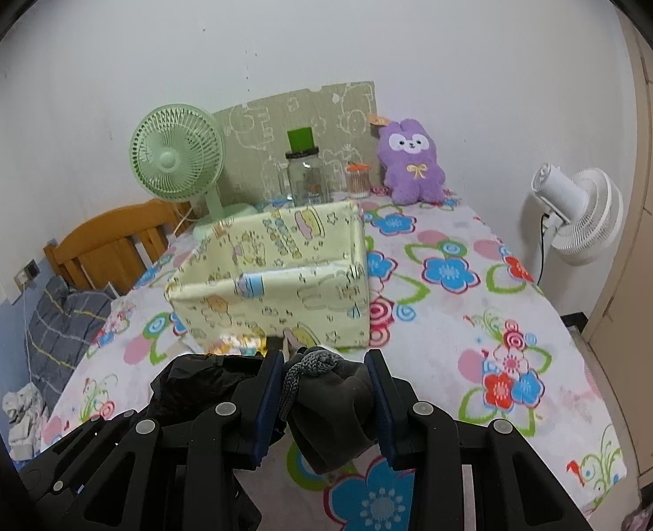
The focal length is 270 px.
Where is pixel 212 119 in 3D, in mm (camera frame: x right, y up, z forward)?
(-216, 287, 437)

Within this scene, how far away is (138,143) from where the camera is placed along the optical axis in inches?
16.67

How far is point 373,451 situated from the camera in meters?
0.174

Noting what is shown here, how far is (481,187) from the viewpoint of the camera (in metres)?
0.665

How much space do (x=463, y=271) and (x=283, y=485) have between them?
13.05 inches

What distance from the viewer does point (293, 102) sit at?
1.924 feet

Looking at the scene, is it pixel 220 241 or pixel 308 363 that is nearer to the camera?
pixel 308 363

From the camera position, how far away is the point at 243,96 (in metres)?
0.574

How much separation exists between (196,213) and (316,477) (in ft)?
2.539

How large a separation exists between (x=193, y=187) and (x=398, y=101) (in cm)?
51.8

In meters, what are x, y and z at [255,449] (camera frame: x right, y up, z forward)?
(-0.020, -0.051, 0.061)

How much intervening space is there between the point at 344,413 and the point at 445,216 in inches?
19.17

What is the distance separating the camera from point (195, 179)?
484 millimetres

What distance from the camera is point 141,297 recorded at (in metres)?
0.433

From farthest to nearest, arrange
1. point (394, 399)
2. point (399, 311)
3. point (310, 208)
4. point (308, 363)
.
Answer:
point (310, 208) > point (399, 311) > point (308, 363) > point (394, 399)

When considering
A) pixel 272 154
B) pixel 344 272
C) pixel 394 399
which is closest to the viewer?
pixel 394 399

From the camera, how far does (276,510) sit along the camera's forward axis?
0.138 m

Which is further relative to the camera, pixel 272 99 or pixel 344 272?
pixel 272 99

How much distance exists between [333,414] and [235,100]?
73.0cm

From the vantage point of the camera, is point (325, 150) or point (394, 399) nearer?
point (394, 399)

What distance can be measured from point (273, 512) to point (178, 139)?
0.567 metres

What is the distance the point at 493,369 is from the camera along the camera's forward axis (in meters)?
0.209

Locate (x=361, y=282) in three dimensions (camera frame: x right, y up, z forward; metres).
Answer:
(0.029, -0.014, 0.220)
